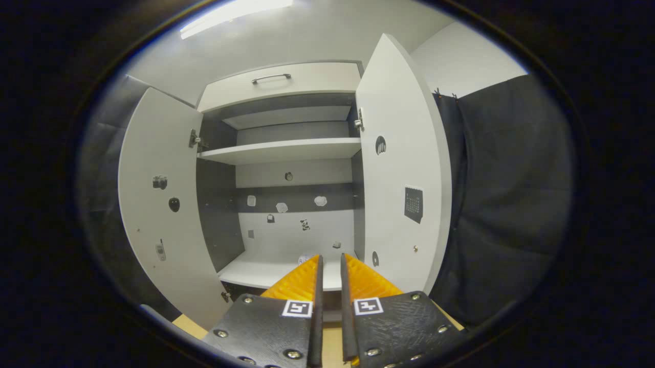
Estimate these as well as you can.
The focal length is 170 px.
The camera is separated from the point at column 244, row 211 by 0.64m.
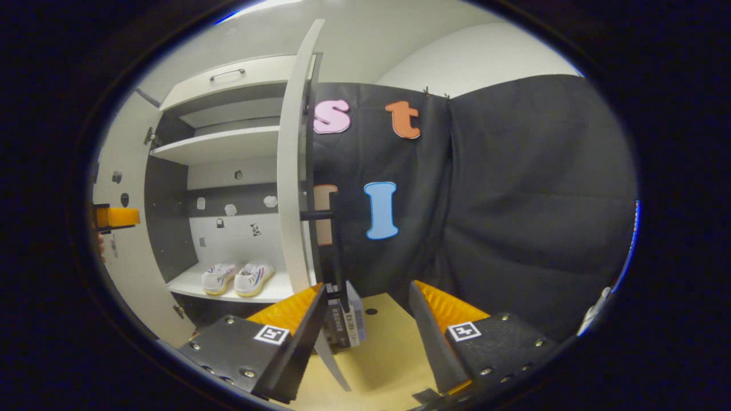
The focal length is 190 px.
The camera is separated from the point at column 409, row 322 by 0.64m.
